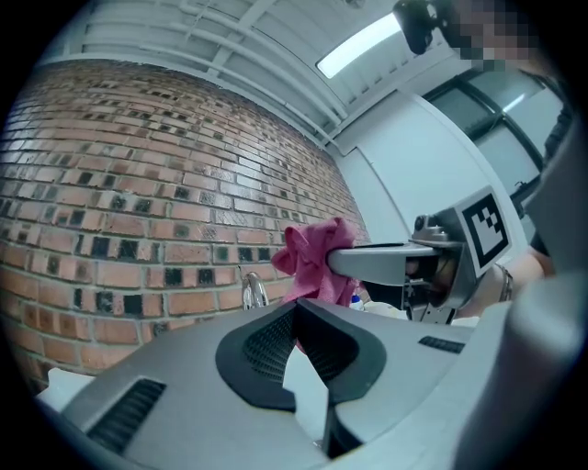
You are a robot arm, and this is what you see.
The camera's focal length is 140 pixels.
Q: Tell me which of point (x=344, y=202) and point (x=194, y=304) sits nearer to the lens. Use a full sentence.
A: Comparing point (x=344, y=202) with point (x=194, y=304), the nearer to the camera is point (x=194, y=304).
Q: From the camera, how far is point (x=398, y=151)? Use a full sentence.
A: Looking through the camera, point (x=398, y=151) is about 116.1 centimeters away.
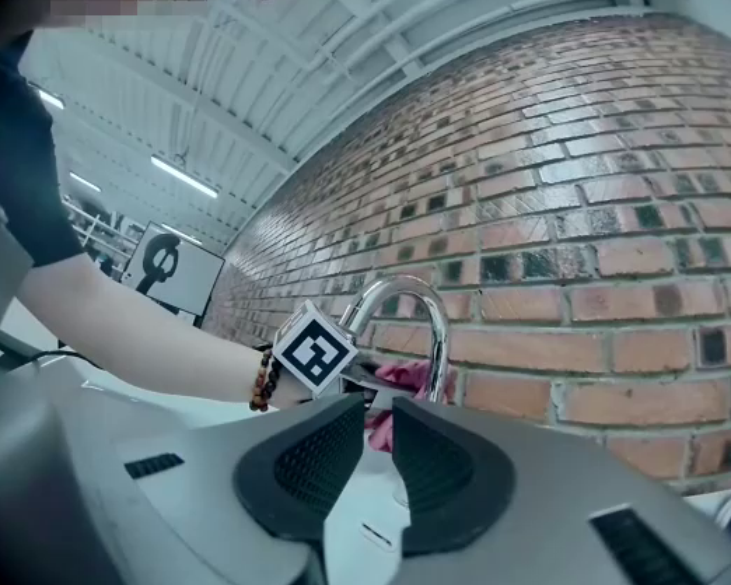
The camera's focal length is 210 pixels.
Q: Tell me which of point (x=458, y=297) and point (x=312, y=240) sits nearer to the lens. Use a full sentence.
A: Comparing point (x=458, y=297) with point (x=312, y=240), the nearer to the camera is point (x=458, y=297).
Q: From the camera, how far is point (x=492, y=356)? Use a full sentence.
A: Looking through the camera, point (x=492, y=356) is about 25.6 centimeters away.
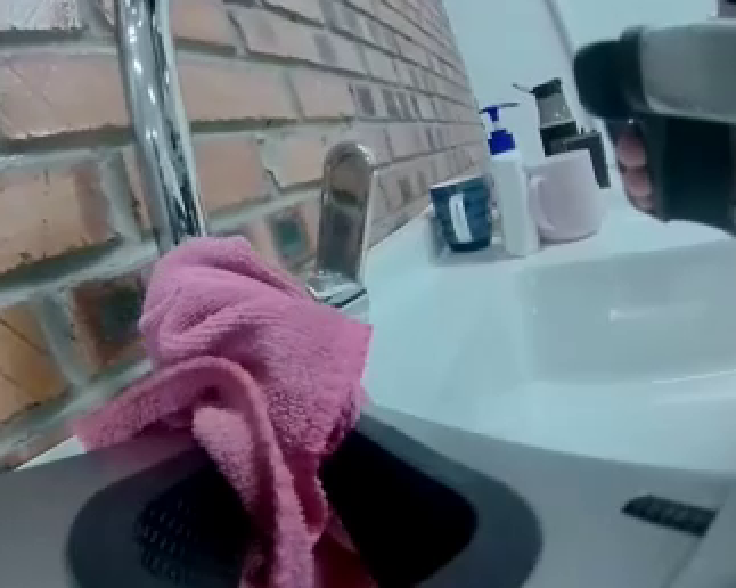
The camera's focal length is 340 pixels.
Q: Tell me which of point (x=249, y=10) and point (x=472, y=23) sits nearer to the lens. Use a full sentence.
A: Comparing point (x=249, y=10) with point (x=472, y=23), the nearer to the camera is point (x=249, y=10).
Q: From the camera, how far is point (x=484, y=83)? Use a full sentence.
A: Looking through the camera, point (x=484, y=83) is about 116.2 centimeters away.
